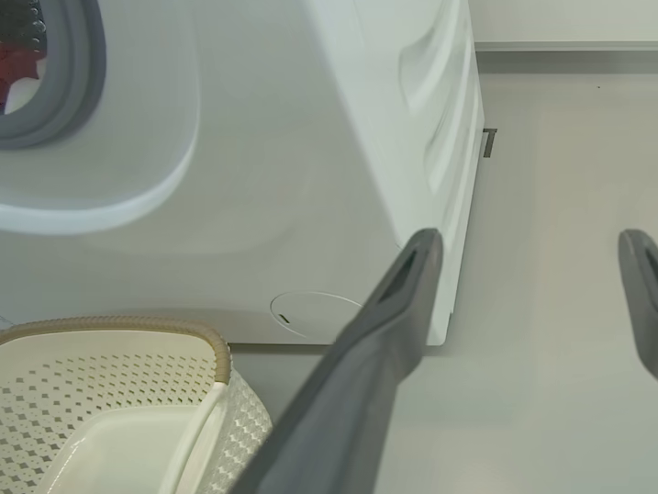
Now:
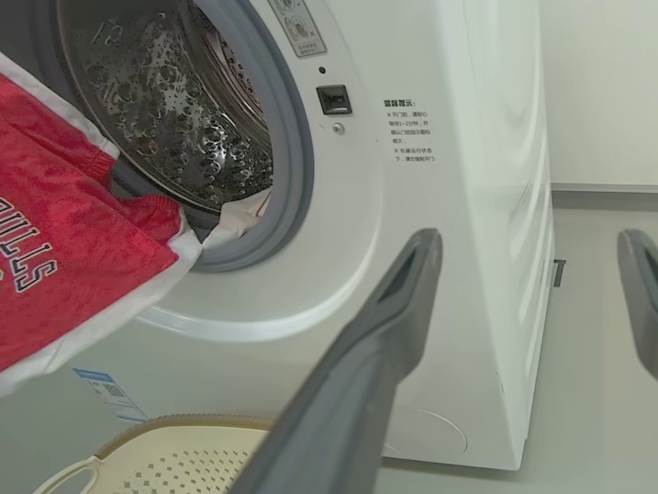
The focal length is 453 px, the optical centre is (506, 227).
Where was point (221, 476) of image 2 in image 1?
[108, 383]
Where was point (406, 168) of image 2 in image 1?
out of view
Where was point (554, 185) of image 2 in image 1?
[479, 45]
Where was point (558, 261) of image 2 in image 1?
[488, 130]
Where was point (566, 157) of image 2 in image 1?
[488, 8]
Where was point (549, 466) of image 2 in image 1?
[476, 342]
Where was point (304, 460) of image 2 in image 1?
on the gripper
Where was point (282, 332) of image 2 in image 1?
[125, 217]
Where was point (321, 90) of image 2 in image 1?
out of view
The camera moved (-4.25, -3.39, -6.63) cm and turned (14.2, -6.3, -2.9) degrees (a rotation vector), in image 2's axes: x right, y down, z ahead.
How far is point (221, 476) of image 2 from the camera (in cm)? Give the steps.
Same point in image 1: (108, 383)
Lens distortion: too large to triangulate
Depth ~ 51.3 cm
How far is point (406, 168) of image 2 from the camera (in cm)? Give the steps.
Same point in image 1: out of view, so can't triangulate
Depth ~ 32.4 cm
